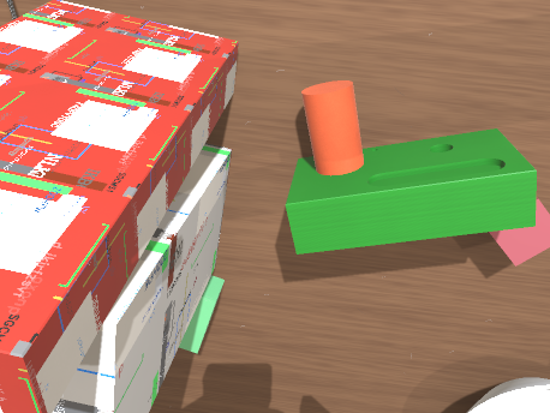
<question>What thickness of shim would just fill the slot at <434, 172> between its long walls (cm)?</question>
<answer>2.0</answer>
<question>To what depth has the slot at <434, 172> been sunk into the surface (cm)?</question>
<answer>0.4</answer>
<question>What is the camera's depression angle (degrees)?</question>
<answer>63</answer>
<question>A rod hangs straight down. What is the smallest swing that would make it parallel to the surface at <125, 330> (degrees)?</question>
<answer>0</answer>
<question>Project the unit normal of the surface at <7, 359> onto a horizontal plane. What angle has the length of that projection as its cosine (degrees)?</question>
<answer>80</answer>
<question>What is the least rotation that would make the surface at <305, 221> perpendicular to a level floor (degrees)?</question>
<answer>90</answer>
